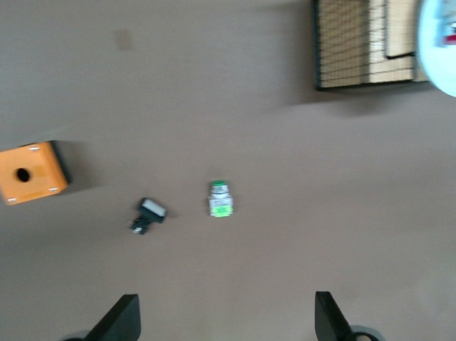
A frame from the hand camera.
[request] You're looking through the wrist camera. How would you move to aim straight at the orange box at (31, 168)? (Unit: millimeters)
[reply] Needs 306 millimetres to the left and 65 millimetres up to point at the orange box.
[request] What is the depth value of the orange box? (Unit: millimeters)
[reply] The depth is 430 millimetres.
